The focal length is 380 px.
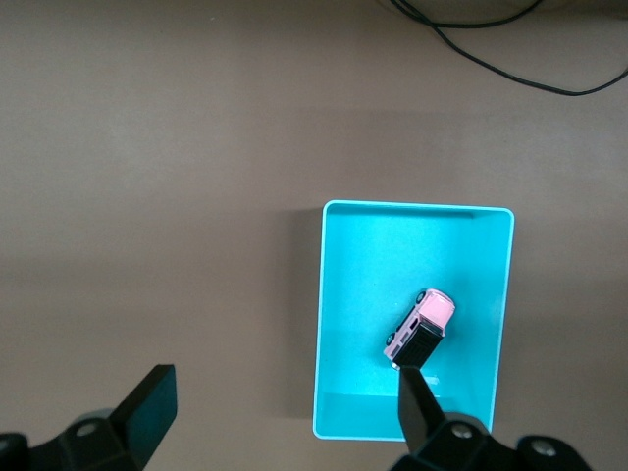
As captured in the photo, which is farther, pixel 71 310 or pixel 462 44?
pixel 71 310

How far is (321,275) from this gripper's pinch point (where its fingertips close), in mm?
307

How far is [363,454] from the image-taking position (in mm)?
615

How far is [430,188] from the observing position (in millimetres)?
576

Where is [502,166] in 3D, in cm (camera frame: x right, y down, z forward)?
(28.3, -10.7, 57.3)

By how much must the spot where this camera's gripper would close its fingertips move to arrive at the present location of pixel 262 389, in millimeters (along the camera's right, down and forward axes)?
(-75, 183, 441)

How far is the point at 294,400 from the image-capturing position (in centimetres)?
60.7

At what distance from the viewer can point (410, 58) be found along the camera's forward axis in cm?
55.9

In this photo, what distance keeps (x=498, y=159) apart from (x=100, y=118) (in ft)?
1.981

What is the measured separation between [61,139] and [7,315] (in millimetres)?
290

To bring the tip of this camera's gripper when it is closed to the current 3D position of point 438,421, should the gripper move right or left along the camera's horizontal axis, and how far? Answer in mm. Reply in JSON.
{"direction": "right", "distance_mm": 47}

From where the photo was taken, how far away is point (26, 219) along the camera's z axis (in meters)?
0.580

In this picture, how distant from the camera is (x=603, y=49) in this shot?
1.830 feet

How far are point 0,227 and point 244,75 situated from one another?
44.3cm

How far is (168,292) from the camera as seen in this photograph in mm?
591

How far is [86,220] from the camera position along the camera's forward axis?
58.0 cm

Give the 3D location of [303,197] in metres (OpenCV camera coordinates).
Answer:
(-0.019, -0.060, 0.577)

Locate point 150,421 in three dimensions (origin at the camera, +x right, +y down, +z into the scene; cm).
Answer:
(-5.5, 6.2, 12.6)

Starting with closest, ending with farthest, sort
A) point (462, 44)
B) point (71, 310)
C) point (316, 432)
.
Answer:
1. point (316, 432)
2. point (462, 44)
3. point (71, 310)

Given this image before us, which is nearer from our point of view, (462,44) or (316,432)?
(316,432)

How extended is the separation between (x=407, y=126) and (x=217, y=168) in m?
0.293

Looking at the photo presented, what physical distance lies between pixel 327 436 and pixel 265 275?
0.242 meters

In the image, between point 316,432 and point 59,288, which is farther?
point 59,288

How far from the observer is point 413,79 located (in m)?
0.561

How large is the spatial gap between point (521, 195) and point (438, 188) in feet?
0.424

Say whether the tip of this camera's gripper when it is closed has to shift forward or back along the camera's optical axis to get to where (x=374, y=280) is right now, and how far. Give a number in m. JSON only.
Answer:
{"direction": "forward", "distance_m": 0.423}

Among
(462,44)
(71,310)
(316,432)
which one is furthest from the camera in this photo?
(71,310)
